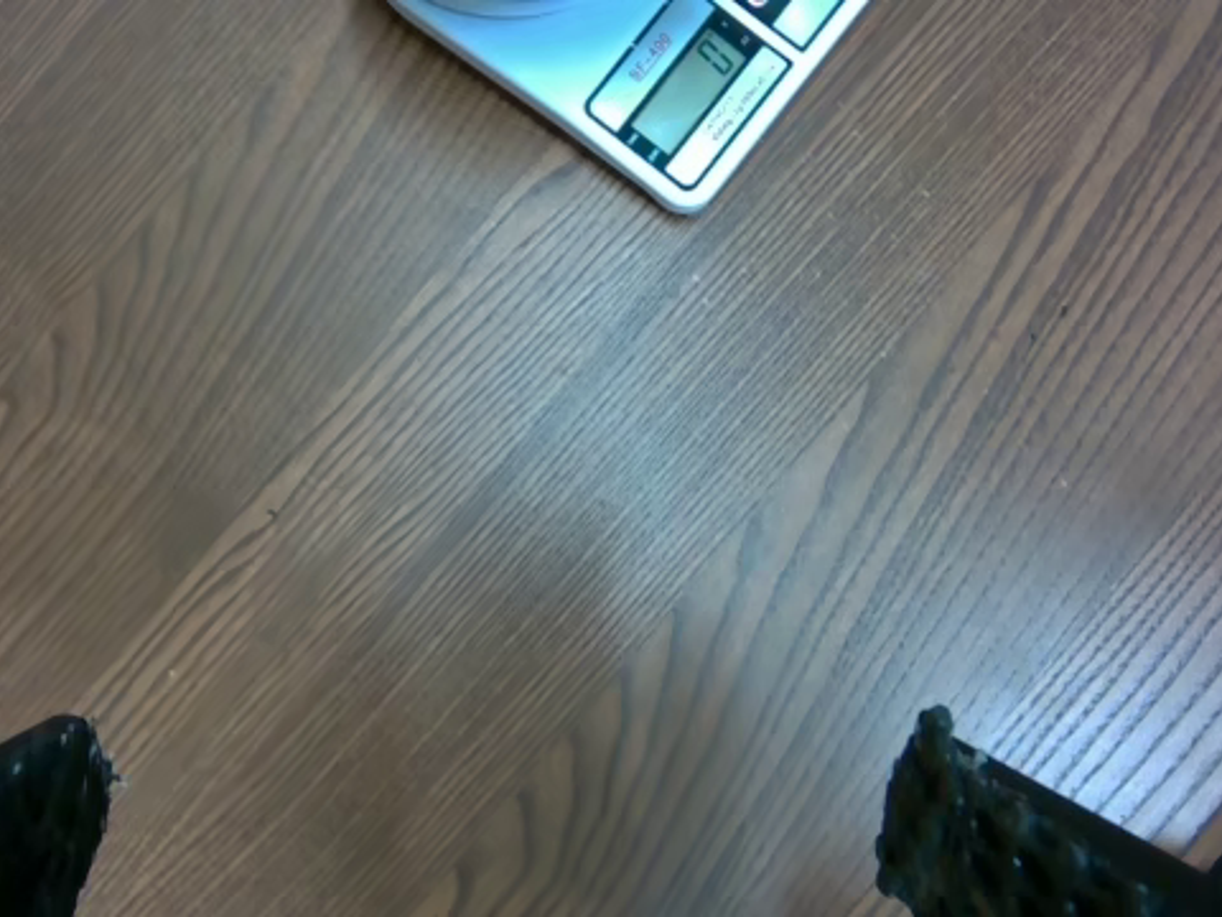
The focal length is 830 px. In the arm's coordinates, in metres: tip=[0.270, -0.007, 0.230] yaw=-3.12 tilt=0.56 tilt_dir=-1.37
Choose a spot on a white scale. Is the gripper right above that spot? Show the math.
White scale: at (665, 77)
Where the gripper would land: (565, 597)
Offset right in the picture ≈ 0.040 m
Offset up in the picture ≈ 0.207 m
Picture right, in the arm's axes = (cos(yaw), sin(yaw)) = (cos(-3.12), sin(-3.12)) = (-1.000, -0.022)
Picture up, in the arm's axes = (-sin(yaw), cos(yaw)) = (0.022, -1.000)
Move = offset right × picture right + offset up × picture up = 0.040 × (-1.000, -0.022) + 0.207 × (0.022, -1.000) = (-0.035, -0.208) m
Goal = tip + move = (0.270, -0.007) + (-0.035, -0.208) = (0.235, -0.215) m
Length of the move = √((-0.035)² + (-0.208)²) = 0.211 m
Lined up (within 0.02 m)? 0.211 ≥ 0.02, so no
